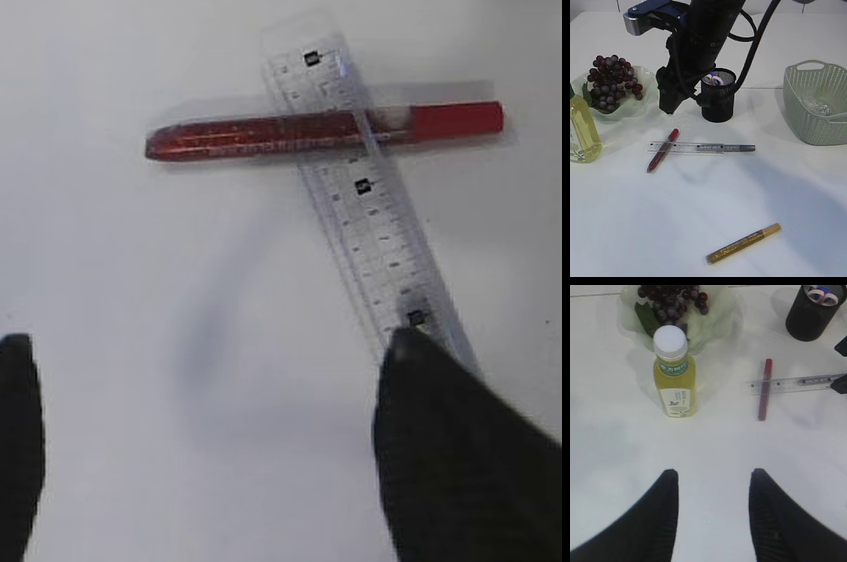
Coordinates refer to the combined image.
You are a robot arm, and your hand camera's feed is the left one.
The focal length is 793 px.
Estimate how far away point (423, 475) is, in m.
0.098
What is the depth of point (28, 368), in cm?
10.8
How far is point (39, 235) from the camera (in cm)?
30.2
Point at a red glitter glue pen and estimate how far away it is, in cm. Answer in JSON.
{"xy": [322, 129], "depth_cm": 28.8}
